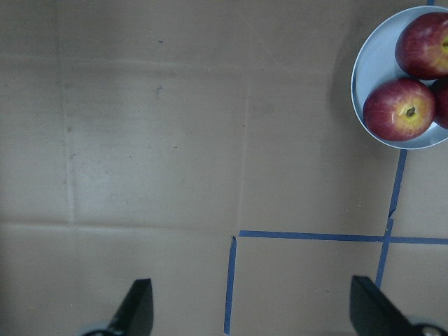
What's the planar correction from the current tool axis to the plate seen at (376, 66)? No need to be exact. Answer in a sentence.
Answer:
The sideways and vertical offset from the gripper's axis to the plate seen at (376, 66) is 186 mm to the right and 164 mm up.
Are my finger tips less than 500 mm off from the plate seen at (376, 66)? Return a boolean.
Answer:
true
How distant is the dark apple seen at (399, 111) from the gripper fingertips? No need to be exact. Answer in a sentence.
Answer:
The dark apple seen at (399, 111) sits 322 mm from the gripper's fingertips.
